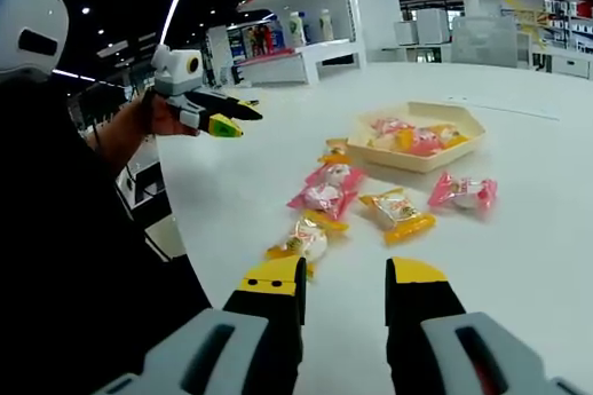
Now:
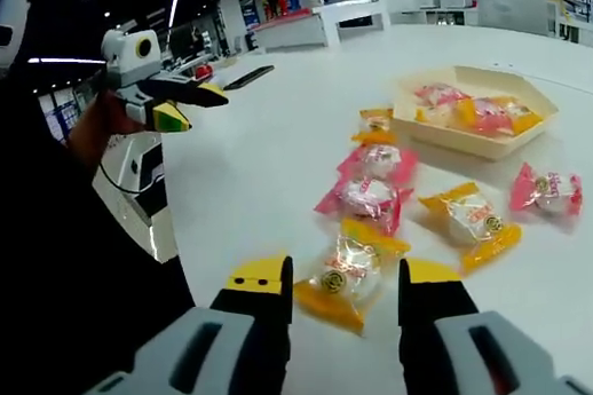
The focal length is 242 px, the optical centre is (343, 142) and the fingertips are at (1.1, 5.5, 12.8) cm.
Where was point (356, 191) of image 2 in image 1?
[315, 192]
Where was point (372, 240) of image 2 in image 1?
[322, 221]
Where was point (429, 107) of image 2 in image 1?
[378, 135]
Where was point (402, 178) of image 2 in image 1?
[349, 184]
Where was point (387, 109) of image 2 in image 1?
[345, 138]
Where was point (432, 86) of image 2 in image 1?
[384, 119]
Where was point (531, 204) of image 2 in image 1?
[446, 201]
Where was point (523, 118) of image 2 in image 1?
[453, 140]
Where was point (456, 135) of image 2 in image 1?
[391, 155]
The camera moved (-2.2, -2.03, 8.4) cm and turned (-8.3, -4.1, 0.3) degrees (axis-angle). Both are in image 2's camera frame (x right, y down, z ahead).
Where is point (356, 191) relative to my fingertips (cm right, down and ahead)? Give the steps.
Same point in image 1: (315, 192)
Lens distortion: small
With the camera's turn undone = (315, 192) rotated by (8.3, 4.1, -0.3) degrees = (333, 156)
Shift in y = 156 - 191 = -35 px
Pixels from centre = 156 - 142 = 14 px
Depth = (focal length · move down - pixels from centre · move ahead) / shift = (242 · (-2.03) - 14 · 8.4) / (-35) = (-491.26 - 117.6) / (-35) = -608.86 / (-35) = 17.4 cm
Right of the camera = (x - centre x) · depth / focal length = (356 - 343) · 17.4 / 242 = 0.9 cm
Down from the camera = (y - centre y) · depth / focal length = (191 - 142) · 17.4 / 242 = 3.5 cm
From the fingertips = (right, down, depth) - fingertips = (0.9, 3.5, 17.4) - (1.1, 5.5, 12.8) = (-0.2, -2.0, 4.6) cm
Would the fingertips close on that exact spot? no
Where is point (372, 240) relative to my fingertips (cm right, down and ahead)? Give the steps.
Same point in image 1: (322, 221)
Lens distortion: small
With the camera's turn undone = (322, 221) rotated by (8.3, 4.1, -0.3) degrees = (340, 184)
Shift in y = 184 - 240 = -56 px
Pixels from centre = 184 - 142 = 42 px
Depth = (focal length · move down - pixels from centre · move ahead) / shift = (242 · (-2.03) - 42 · 8.4) / (-56) = (-491.26 - 352.8) / (-56) = -844.06 / (-56) = 15.1 cm
Right of the camera ≈ 1.9 cm
Down from the camera ≈ 6.5 cm
From the fingertips = (right, down, depth) - fingertips = (1.9, 6.5, 15.1) - (1.1, 5.5, 12.8) = (0.8, 1.0, 2.3) cm
Would the fingertips close on that exact spot? no
